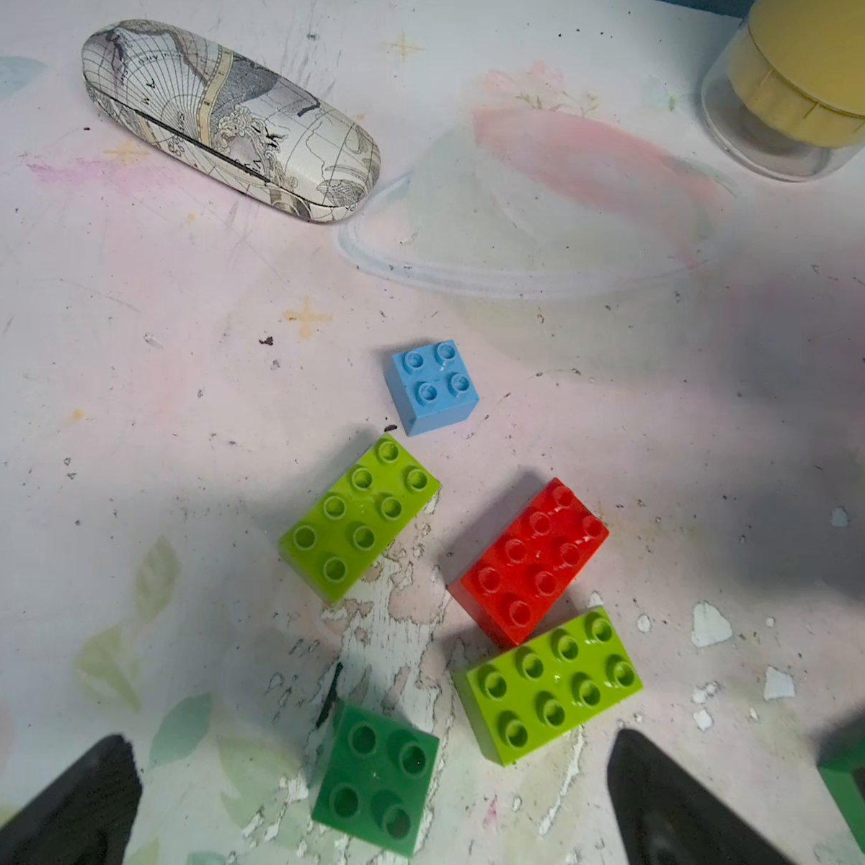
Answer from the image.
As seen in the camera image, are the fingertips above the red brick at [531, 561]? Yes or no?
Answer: No.
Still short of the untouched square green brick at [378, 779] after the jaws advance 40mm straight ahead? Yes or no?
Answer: no
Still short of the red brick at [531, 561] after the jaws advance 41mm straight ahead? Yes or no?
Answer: yes
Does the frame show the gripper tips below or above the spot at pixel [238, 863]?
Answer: In the frame, the gripper tips are above the spot at pixel [238, 863].
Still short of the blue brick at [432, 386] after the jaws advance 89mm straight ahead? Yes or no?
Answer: yes
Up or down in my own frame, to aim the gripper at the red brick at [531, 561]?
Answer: The gripper should go down.
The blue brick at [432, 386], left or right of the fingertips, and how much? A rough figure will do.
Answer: Estimate: 28mm right.
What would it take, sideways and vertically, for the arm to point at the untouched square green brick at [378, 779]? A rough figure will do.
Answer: Correction is 3mm right and 56mm down.
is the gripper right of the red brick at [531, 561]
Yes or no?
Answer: no
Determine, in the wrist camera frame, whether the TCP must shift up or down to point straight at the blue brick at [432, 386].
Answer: Looks like up.
